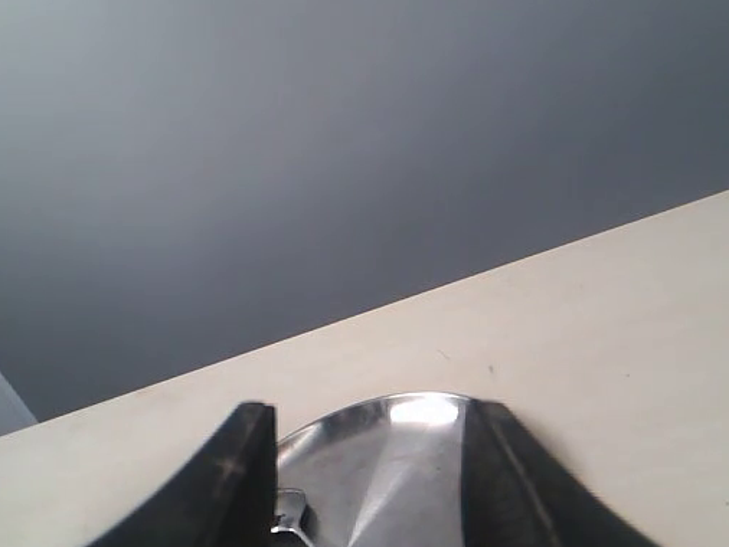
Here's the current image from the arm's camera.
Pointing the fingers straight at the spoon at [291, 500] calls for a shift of 5.5 centimetres to the left and 26.2 centimetres down.
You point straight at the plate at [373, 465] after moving 0.4 centimetres to the right and 23.9 centimetres down.
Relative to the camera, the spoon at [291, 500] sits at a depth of 50.6 centimetres.
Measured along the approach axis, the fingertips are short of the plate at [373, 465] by 32.2 centimetres.
